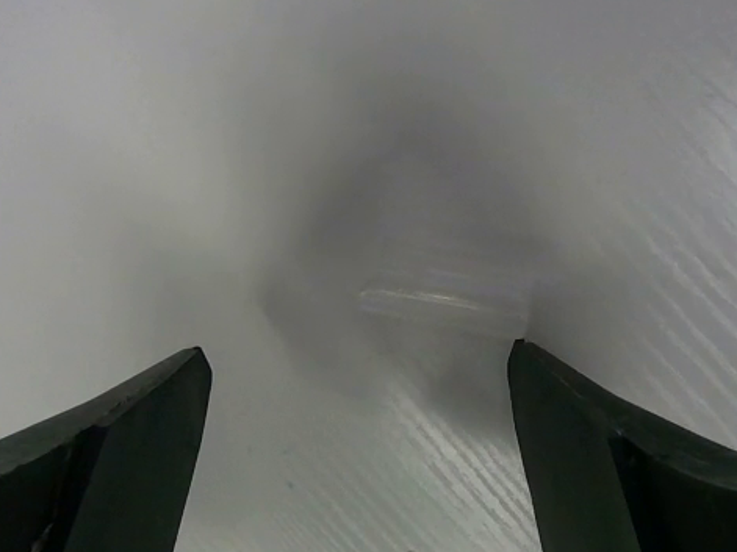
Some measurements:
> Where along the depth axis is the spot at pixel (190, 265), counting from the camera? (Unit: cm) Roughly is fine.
Somewhere near 18cm.
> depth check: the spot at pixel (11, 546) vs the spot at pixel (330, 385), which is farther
The spot at pixel (330, 385) is further.
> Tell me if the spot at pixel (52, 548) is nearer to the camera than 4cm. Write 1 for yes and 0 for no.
0
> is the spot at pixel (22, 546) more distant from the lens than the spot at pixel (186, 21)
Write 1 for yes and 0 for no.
0
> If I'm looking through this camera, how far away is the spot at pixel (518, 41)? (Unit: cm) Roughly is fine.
About 13cm from the camera.
